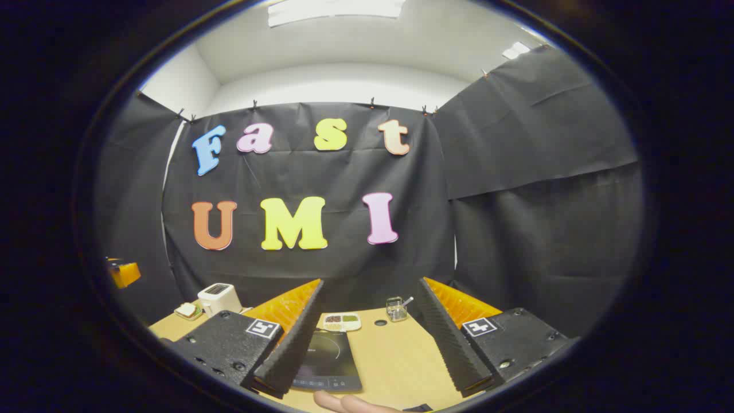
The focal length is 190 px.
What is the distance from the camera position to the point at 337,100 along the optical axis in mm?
1051

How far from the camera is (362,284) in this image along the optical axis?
918 mm

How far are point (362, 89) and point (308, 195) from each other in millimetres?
1007

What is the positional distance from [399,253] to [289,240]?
594mm

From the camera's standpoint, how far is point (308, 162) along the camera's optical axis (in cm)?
95.6

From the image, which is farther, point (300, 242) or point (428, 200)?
point (428, 200)

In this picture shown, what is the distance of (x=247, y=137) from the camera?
0.85 metres

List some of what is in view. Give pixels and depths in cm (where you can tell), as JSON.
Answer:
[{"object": "induction cooktop", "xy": [330, 358]}, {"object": "small divided dish", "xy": [342, 322], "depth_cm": 64.2}]

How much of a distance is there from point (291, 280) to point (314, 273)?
13.2cm

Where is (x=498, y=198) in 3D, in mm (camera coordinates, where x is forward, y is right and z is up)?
(681, 582, 64)

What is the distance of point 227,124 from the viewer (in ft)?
2.63

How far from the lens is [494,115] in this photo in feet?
2.01

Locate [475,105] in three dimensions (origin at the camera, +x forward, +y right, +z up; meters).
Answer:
(0.713, 0.579, 0.646)

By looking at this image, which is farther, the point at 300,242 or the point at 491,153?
the point at 300,242

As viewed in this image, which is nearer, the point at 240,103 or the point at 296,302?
the point at 296,302

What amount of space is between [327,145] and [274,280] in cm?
88.8

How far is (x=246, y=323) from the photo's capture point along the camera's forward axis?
2.37 inches

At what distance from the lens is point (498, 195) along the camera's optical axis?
2.214 feet
